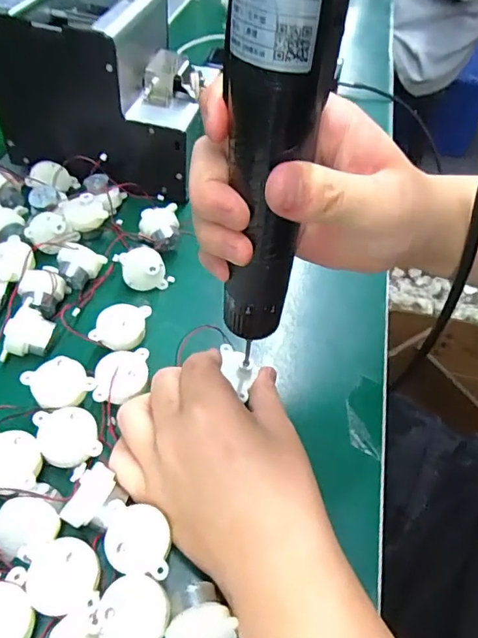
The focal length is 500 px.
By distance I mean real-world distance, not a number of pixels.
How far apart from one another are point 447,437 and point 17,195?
0.435 meters

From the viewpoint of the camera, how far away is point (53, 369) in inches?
12.32

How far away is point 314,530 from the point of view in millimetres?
241

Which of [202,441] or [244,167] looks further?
[202,441]

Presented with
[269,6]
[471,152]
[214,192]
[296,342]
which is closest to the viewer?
[269,6]

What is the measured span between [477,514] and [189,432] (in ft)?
0.853

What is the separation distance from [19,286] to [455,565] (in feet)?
1.219

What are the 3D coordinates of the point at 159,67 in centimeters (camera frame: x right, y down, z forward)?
(-6.8, -21.5, 41.4)

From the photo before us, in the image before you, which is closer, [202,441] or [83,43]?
[202,441]

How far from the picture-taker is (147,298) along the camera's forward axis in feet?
1.291

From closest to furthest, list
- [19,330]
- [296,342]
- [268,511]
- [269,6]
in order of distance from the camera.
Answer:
[269,6]
[268,511]
[19,330]
[296,342]

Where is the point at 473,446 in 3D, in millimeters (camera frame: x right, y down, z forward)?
(209, 113, 447)

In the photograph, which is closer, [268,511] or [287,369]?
[268,511]

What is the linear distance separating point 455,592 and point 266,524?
201mm

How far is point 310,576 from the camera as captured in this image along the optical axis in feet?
0.751

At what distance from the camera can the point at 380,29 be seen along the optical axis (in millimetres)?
793

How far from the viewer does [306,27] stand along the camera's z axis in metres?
0.153

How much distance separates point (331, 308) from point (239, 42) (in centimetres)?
25.5

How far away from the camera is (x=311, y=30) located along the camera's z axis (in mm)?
154

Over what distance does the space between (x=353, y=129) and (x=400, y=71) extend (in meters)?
1.131

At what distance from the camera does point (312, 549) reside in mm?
236

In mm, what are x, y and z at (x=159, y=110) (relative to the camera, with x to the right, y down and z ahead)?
(-69, -180, 420)

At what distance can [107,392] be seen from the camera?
1.023ft
